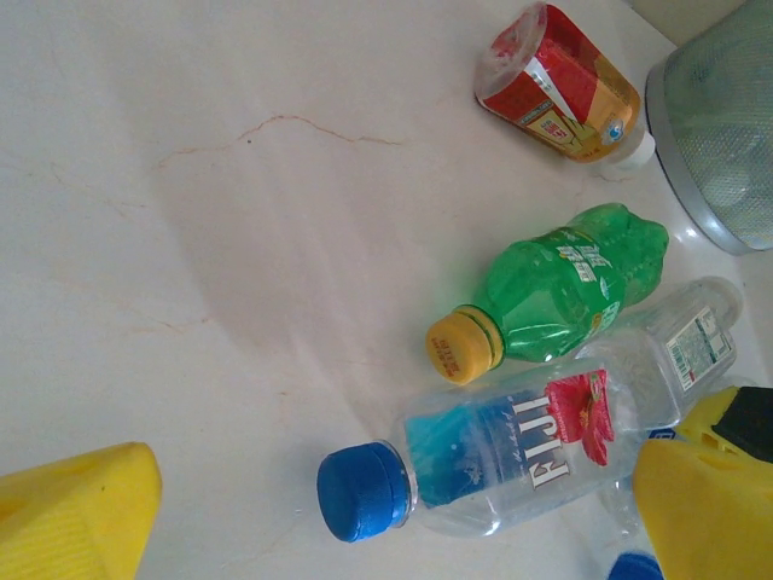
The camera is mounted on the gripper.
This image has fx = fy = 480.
<question>Facing the lens head-on, would the green bottle at 568,284 be off to your right or left?</question>
<answer>Left.</answer>
<question>Of the two upright gridlines in a rule-of-thirds overlay, which one, right or left, is more distant from the green bottle at 568,284?</question>
<answer>Left.</answer>
<question>To bring the Fiji bottle at 507,453 within the gripper's grasp, should the gripper travel toward the camera image's left side?</question>
<answer>No.</answer>
